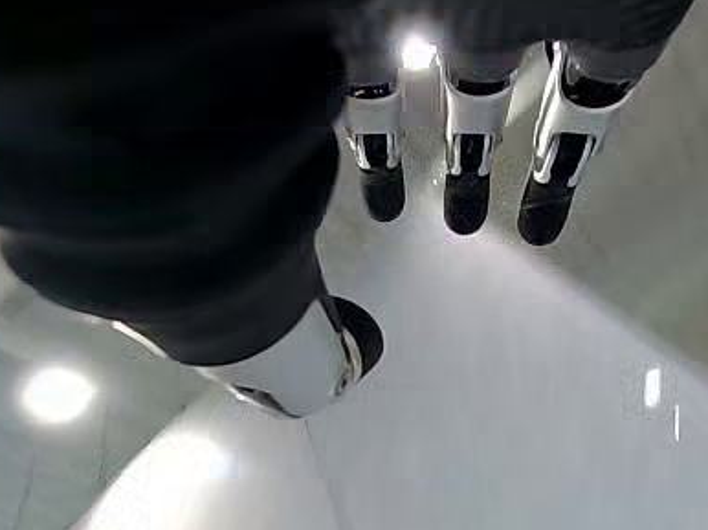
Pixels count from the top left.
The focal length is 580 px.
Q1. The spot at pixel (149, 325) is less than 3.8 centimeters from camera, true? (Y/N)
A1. N.

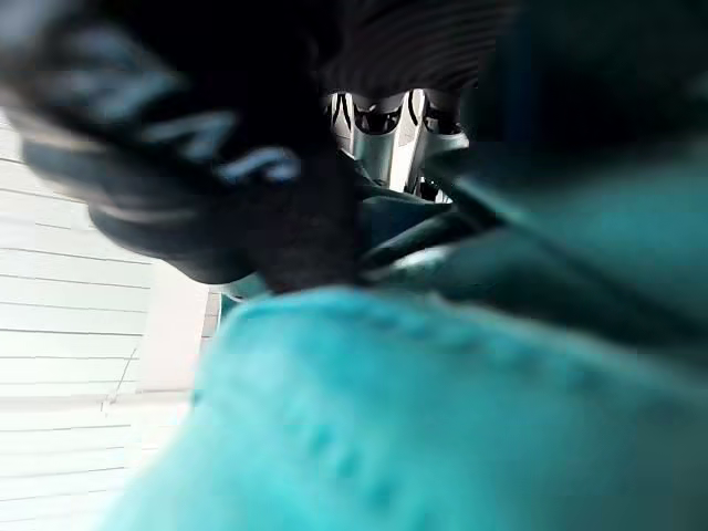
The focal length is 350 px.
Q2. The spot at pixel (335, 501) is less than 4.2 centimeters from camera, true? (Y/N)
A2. N.

